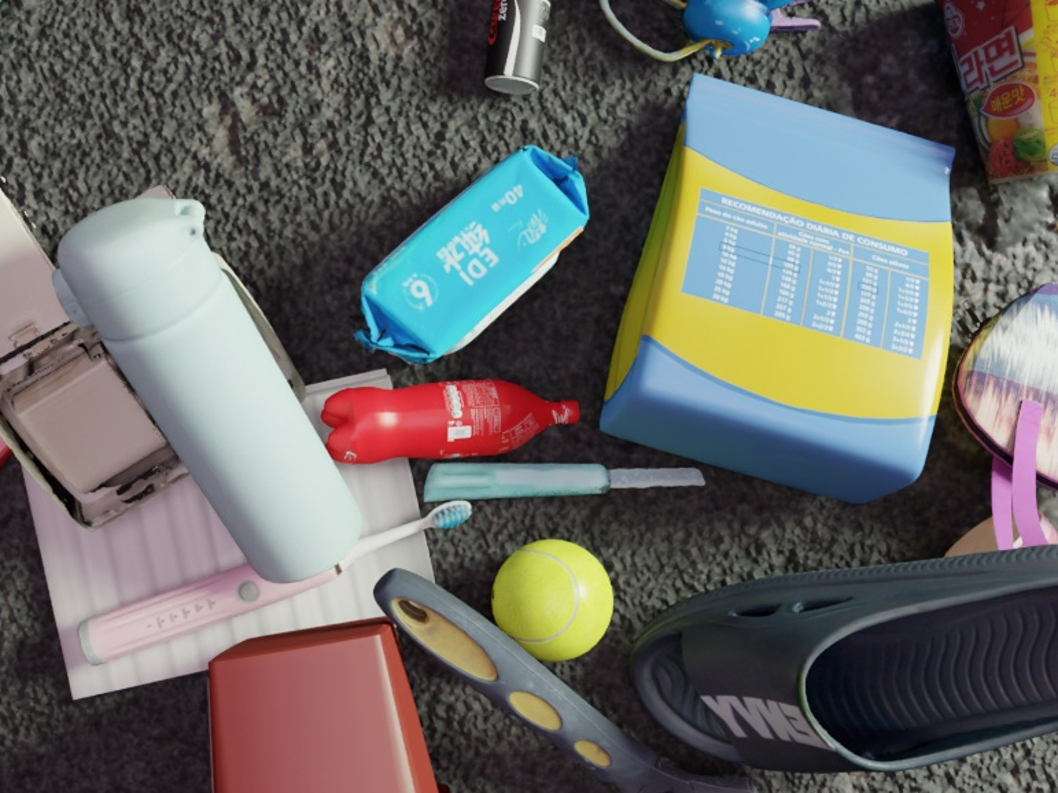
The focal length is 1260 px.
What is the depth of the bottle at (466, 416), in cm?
68.6
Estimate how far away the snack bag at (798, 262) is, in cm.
67.4
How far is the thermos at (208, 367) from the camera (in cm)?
61.8
